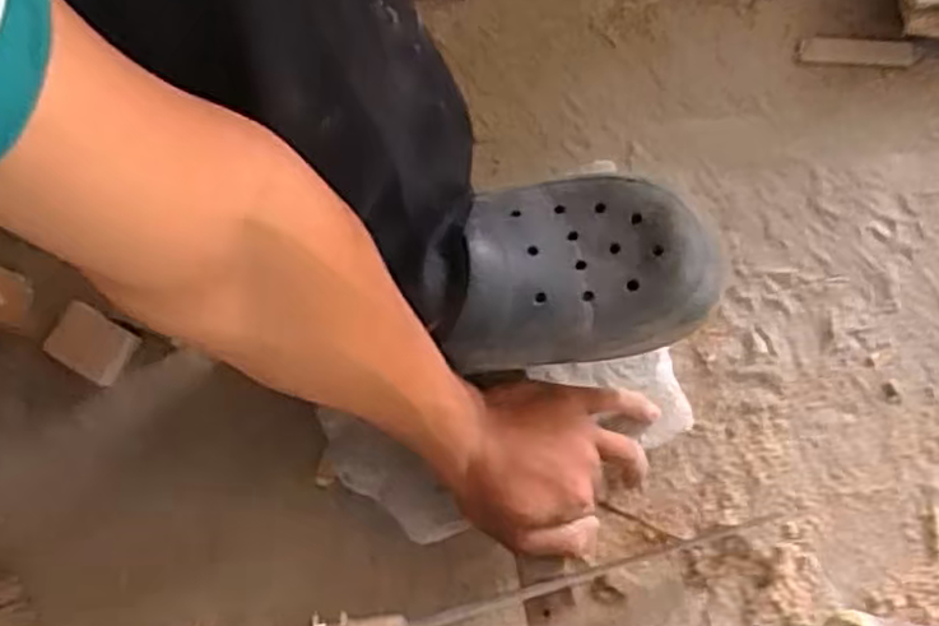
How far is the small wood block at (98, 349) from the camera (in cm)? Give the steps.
Opposite edges: (57, 322), (125, 367)
True size ~ 6.0 cm
Apparent size = sqrt((125 - 57)**2 + (367 - 322)**2) = 82 px
Focal length ~ 860 px
Distance from the camera = focal length * true size / apparent size = 860 * 6.0 / 82 = 62.9 cm
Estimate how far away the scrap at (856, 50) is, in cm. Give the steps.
Opposite edges: (797, 49), (917, 54)
True size ~ 9.9 cm
Apparent size = sqrt((917 - 797)**2 + (54 - 49)**2) = 120 px
Distance from the camera = focal length * true size / apparent size = 860 * 9.9 / 120 = 71.0 cm
